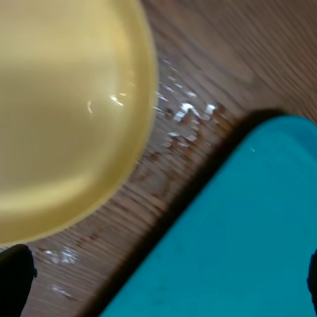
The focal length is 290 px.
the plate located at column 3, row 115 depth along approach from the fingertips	10 centimetres.
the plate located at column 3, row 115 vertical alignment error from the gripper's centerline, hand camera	Up by 2 centimetres.
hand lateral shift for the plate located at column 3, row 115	Left by 10 centimetres.
